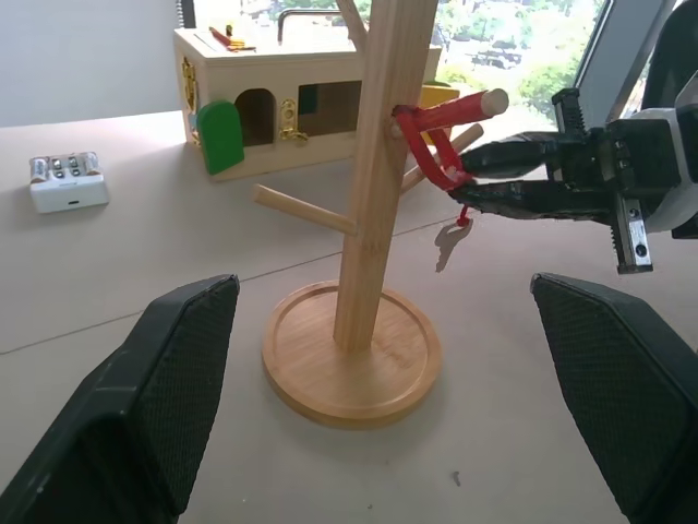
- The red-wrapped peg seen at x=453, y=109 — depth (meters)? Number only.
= 0.182
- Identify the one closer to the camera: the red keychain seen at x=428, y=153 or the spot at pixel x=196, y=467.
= spot at pixel x=196, y=467
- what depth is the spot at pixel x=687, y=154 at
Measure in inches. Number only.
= 8.8
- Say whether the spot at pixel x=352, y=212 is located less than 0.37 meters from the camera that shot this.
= Yes.
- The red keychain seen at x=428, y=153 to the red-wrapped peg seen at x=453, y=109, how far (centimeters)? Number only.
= 2.7
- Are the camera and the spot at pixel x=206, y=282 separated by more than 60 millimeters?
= Yes.
